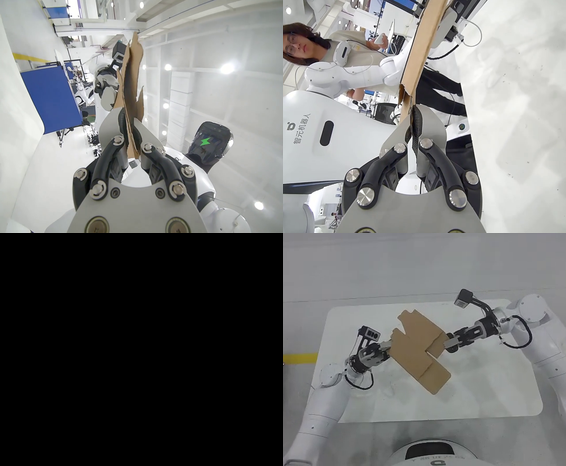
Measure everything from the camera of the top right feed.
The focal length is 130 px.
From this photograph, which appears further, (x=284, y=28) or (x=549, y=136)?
(x=284, y=28)

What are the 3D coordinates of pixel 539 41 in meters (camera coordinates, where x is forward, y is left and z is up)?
(0.296, -0.289, 0.188)

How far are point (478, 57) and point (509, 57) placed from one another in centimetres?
13.2

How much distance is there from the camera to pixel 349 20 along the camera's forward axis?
4122 millimetres

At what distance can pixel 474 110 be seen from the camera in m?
0.454

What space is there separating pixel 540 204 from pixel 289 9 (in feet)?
18.794

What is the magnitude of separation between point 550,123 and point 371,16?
17.465 feet

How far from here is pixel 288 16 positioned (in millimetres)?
2844

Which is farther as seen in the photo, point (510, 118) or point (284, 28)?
point (284, 28)

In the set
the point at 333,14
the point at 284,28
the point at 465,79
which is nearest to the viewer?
the point at 465,79

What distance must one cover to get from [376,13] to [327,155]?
507.7 centimetres

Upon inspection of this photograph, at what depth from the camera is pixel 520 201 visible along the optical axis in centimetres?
28.4

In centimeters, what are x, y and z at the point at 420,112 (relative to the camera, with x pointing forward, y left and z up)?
(11.3, 0.6, 0.3)

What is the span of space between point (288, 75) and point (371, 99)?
255.8cm

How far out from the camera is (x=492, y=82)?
1.327ft

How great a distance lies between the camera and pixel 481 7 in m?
0.483

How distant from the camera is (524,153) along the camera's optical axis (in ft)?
0.976

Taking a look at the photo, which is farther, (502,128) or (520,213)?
(502,128)

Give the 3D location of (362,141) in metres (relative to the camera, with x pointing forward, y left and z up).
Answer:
(0.369, 0.192, -0.076)

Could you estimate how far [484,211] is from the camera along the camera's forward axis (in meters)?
0.355

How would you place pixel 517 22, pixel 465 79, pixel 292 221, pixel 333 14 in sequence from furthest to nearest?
pixel 333 14
pixel 465 79
pixel 517 22
pixel 292 221

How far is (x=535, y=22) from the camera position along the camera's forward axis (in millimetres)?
304

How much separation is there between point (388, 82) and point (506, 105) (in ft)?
1.574
